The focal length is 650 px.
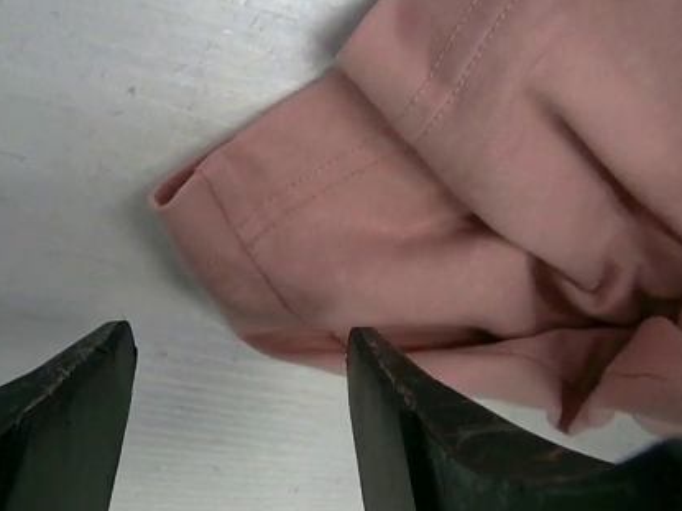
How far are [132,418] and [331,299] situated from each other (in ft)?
0.21

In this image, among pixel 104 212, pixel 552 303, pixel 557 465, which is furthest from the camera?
pixel 552 303

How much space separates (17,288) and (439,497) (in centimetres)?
11.8

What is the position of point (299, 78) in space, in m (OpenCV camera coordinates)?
(-0.010, -0.041, 0.152)

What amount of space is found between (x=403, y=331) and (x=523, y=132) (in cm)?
6.2

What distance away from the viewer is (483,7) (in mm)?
138

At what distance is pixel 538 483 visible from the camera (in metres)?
0.05

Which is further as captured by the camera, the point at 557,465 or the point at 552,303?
the point at 552,303

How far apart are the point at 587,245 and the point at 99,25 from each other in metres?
0.13

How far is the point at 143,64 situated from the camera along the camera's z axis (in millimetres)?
138

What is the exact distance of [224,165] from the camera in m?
0.15

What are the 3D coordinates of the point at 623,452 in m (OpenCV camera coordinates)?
(0.104, 0.073, 0.251)

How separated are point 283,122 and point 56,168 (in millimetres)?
54

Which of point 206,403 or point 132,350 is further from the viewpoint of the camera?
point 206,403

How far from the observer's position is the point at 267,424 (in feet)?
0.63

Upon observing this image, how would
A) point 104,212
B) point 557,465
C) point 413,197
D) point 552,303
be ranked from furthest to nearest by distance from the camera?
point 552,303 > point 413,197 > point 104,212 > point 557,465

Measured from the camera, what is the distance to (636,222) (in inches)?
7.22

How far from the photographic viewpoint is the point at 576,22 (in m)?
0.14

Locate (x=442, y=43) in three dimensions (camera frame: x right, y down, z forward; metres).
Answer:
(0.021, -0.045, 0.141)

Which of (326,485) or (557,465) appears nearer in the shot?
(557,465)

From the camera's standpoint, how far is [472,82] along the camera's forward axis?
142 millimetres

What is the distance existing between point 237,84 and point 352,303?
0.06 metres

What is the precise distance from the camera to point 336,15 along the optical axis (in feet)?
0.49
